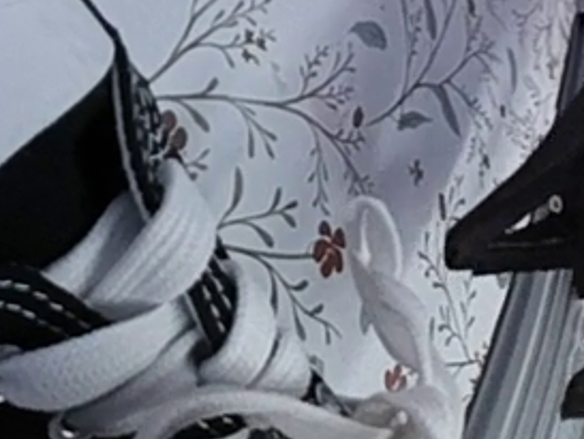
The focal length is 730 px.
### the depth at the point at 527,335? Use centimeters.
37.4 centimeters or so.

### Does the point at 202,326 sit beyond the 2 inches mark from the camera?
Yes.

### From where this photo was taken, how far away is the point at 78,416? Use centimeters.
I'd estimate 9.9 centimeters.

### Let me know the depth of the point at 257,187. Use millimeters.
Around 196 millimeters.

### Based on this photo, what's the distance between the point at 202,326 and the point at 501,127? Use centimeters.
Estimated: 29.4 centimeters.

